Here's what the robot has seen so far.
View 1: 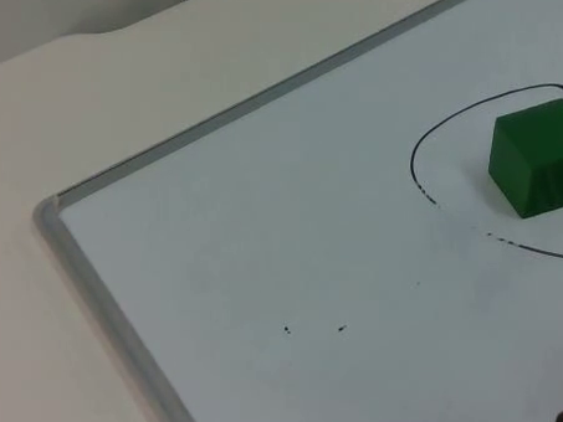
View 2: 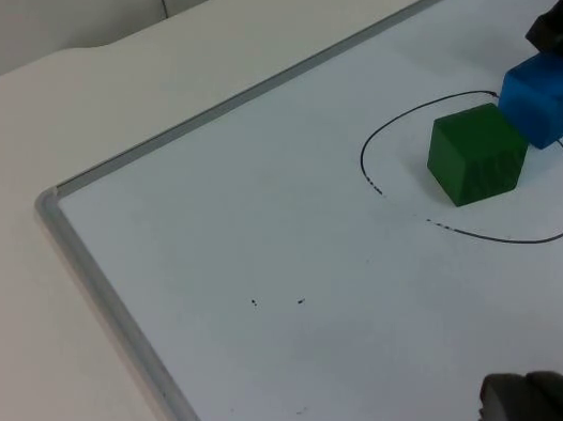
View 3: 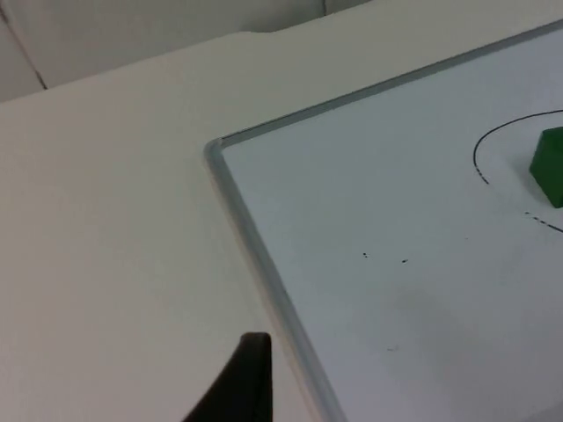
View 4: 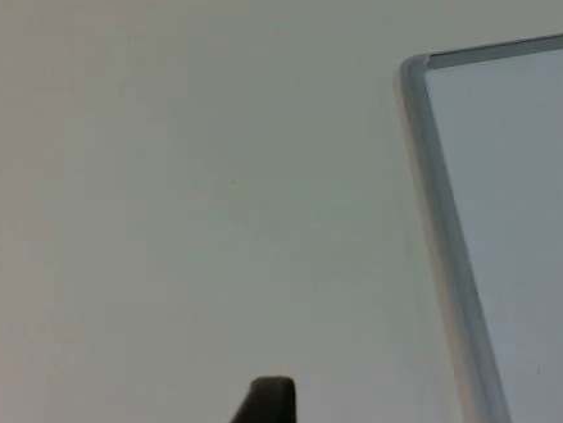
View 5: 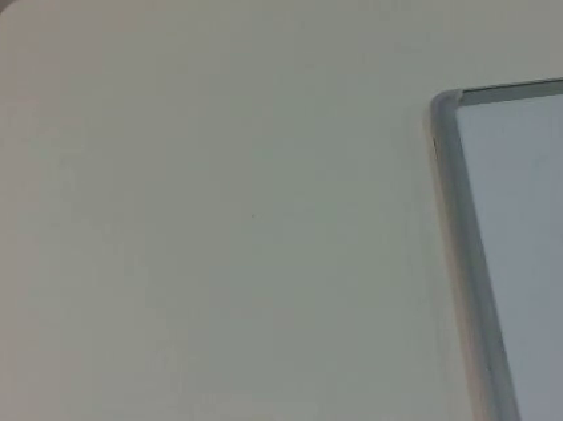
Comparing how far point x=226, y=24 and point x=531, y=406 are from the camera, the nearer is point x=531, y=406.
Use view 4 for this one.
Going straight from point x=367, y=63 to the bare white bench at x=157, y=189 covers eighteen centimetres.
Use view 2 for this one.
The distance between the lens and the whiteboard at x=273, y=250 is forty-nine centimetres.
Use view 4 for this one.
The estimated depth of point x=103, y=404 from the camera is forty-three centimetres.
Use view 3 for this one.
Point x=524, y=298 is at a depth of forty-two centimetres.
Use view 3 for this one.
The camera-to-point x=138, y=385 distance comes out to forty-one centimetres.
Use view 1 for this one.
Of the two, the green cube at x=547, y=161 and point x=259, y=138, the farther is point x=259, y=138.
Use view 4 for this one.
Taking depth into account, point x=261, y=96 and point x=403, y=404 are twenty-seven centimetres apart.
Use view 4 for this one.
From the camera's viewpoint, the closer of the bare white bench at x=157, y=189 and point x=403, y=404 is point x=403, y=404.
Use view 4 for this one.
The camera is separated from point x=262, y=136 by fifty-five centimetres.
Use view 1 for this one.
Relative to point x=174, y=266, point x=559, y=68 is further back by nine centimetres.
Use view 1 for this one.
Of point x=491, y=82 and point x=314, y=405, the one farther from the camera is point x=491, y=82.
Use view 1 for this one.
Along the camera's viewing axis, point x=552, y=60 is sixty-one centimetres out.
